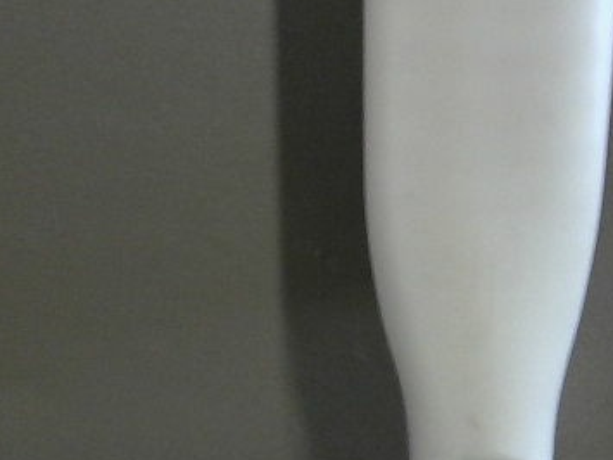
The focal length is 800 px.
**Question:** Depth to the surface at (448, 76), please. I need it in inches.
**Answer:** 5.2 inches

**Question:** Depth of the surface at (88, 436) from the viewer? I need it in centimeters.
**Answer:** 19.8 centimeters

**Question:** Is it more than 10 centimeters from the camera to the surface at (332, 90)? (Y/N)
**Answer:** Y

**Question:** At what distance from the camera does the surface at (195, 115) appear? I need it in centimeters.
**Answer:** 18.2 centimeters

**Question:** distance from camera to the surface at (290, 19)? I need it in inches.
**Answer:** 6.9 inches

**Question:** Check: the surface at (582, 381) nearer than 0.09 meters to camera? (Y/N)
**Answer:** N

